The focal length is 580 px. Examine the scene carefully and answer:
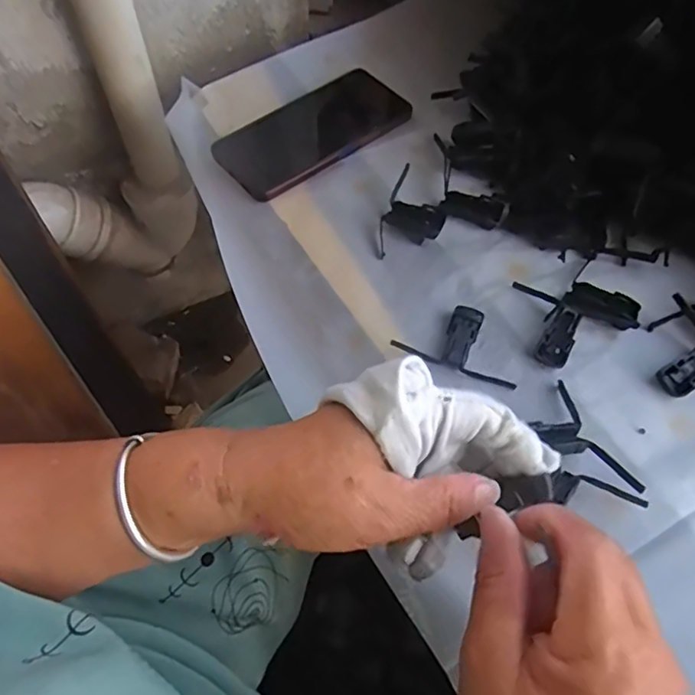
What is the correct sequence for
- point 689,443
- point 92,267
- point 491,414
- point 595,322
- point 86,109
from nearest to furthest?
1. point 491,414
2. point 689,443
3. point 595,322
4. point 86,109
5. point 92,267

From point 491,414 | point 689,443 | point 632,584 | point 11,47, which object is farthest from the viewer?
point 11,47

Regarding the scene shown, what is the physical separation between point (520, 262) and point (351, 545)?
0.890ft

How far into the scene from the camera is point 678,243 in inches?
16.22

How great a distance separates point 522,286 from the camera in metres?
0.409

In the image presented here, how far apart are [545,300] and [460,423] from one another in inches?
7.54

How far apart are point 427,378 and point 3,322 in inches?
20.71

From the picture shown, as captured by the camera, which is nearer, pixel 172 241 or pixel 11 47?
pixel 11 47

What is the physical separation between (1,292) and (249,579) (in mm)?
391

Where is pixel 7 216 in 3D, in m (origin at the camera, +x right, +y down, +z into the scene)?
(-0.332, -0.128, 0.572)

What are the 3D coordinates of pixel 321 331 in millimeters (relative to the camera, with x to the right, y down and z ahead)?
(-19, -11, 415)

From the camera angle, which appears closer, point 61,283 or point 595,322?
point 595,322

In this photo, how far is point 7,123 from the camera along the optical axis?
1.915ft

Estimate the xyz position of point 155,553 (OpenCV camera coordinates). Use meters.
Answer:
(-0.086, 0.092, 0.262)

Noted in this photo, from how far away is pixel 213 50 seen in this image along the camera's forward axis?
0.614 m

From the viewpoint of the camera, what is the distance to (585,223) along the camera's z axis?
0.430 metres

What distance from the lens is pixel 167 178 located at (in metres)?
0.662

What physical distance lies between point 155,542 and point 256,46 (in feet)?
1.829

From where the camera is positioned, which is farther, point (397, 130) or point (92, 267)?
point (92, 267)

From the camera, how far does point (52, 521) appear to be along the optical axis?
0.249 meters

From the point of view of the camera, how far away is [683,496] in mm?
339

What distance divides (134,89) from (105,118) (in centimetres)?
8.5

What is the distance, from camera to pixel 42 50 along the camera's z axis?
1.785 feet
